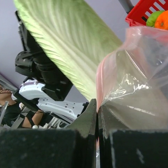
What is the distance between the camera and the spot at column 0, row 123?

It's 0.690 meters away.

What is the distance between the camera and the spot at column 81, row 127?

It's 0.080 meters away.

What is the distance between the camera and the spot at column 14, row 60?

It's 0.799 meters away.

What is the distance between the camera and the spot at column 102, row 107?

It's 0.117 meters away.

